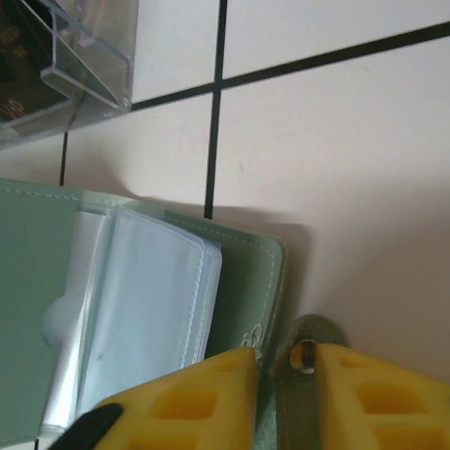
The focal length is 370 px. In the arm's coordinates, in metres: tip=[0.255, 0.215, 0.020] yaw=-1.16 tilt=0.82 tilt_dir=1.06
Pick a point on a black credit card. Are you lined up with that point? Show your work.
Black credit card: pixel (14, 35)
Going straight down, the gripper lands at: (303, 359)
Offset right in the image ≈ -0.096 m
Offset up in the image ≈ 0.114 m
Image right, in the arm's axes = (cos(yaw), sin(yaw)) = (cos(-1.16), sin(-1.16)) = (0.399, -0.917)
Image up, in the arm's axes = (-sin(yaw), cos(yaw)) = (0.917, 0.399)
Move = offset right · image right + offset up · image up = -0.096 · (0.399, -0.917) + 0.114 · (0.917, 0.399) = (0.066, 0.134) m
New position = tip + move = (0.255, 0.215) + (0.066, 0.134) = (0.321, 0.349) m
Distance to move = √(0.066² + 0.134²) = 0.149 m
Lined up (within 0.02 m)? 0.149 ≥ 0.02, so no
